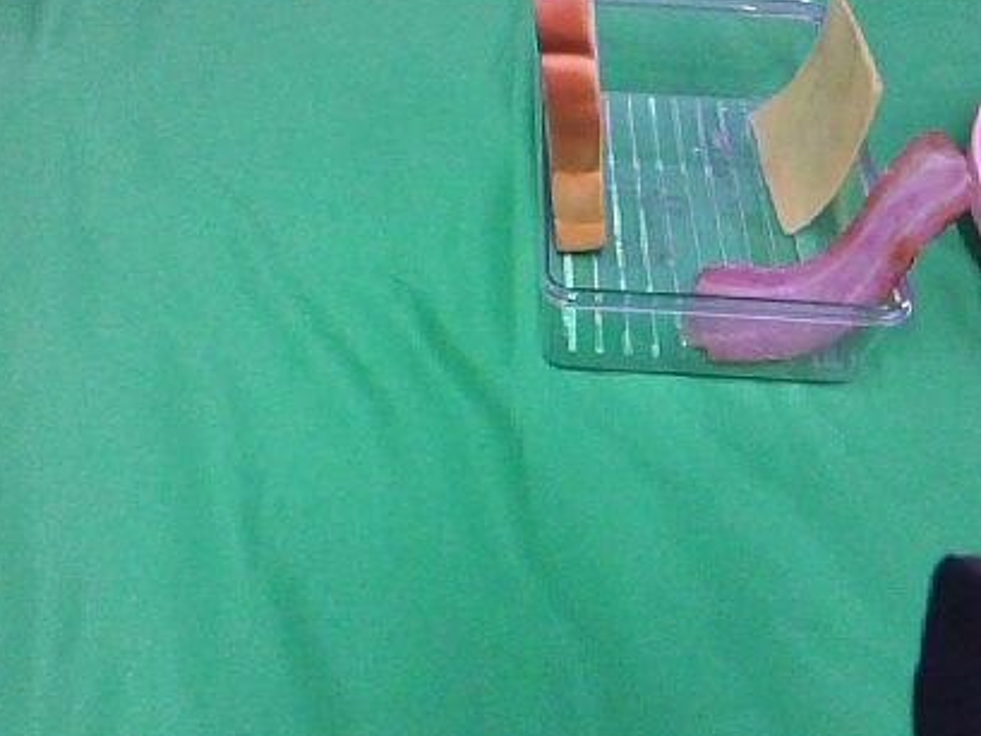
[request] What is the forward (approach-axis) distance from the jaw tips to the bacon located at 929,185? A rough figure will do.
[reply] That'd be 315 mm.
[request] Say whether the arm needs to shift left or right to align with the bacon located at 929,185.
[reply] Right!
